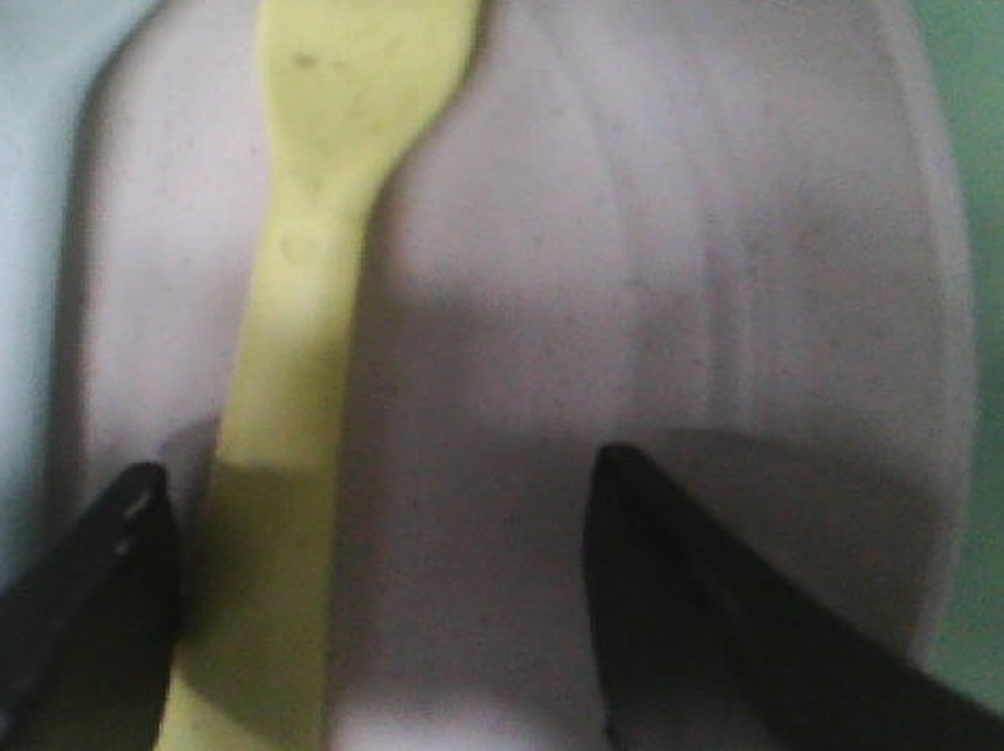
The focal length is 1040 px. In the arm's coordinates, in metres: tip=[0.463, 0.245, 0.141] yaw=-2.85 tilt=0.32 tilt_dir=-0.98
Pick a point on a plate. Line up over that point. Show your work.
Plate: at (673, 223)
Going straight down, the gripper lands at: (411, 511)
Gap right in the image ≈ 0.031 m
Gap up in the image ≈ 0.034 m
Image right, in the arm's axes = (cos(yaw), sin(yaw)) = (cos(-2.85), sin(-2.85)) = (-0.958, -0.287)
Image up, in the arm's axes = (-sin(yaw), cos(yaw)) = (0.287, -0.958)
Move = gap right · image right + gap up · image up = 0.031 · (-0.958, -0.287) + 0.034 · (0.287, -0.958) = (-0.020, -0.041) m
New position = tip + move = (0.463, 0.245) + (-0.020, -0.041) = (0.443, 0.204) m
Length of the move = √((-0.020)² + (-0.041)²) = 0.046 m
Lined up already (within 0.02 m)? 0.046 ≥ 0.02, so no
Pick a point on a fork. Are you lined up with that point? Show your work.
Fork: at (372, 1)
Going straight down, the gripper lands at: (411, 511)
Gap right in the image ≈ -0.002 m
Gap up in the image ≈ 0.059 m
Image right, in the arm's axes = (cos(yaw), sin(yaw)) = (cos(-2.85), sin(-2.85)) = (-0.958, -0.287)
Image up, in the arm's axes = (-sin(yaw), cos(yaw)) = (0.287, -0.958)
Move = gap right · image right + gap up · image up = -0.002 · (-0.958, -0.287) + 0.059 · (0.287, -0.958) = (0.019, -0.056) m
New position = tip + move = (0.463, 0.245) + (0.019, -0.056) = (0.482, 0.189) m
Length of the move = √(0.019² + (-0.056)²) = 0.059 m
Lined up (within 0.02 m)? 0.059 ≥ 0.02, so no
